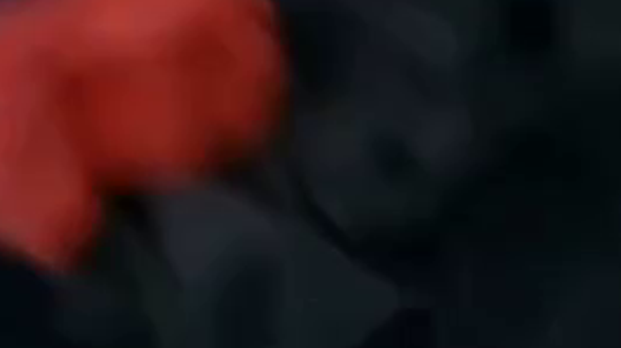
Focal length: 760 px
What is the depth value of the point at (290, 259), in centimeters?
20.1cm
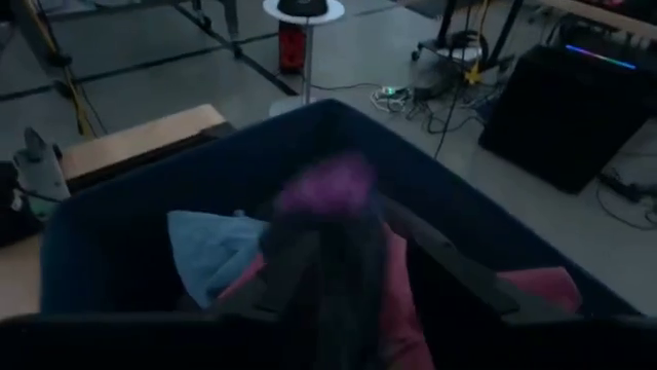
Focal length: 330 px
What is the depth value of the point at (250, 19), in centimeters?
289.6cm
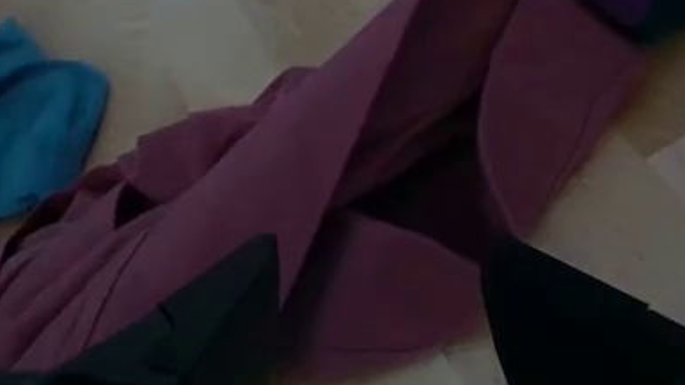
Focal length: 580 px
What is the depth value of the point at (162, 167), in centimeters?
18.0cm
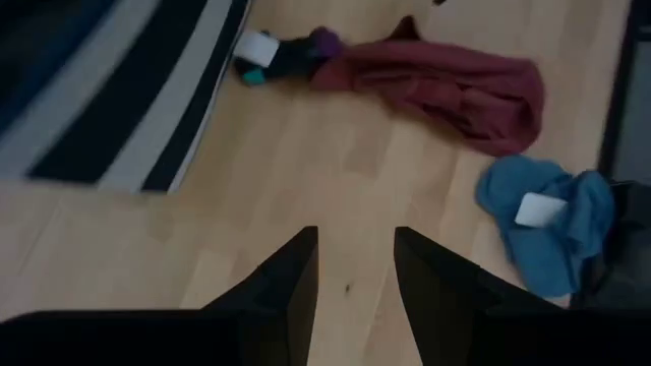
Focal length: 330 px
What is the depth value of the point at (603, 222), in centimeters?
34.6cm
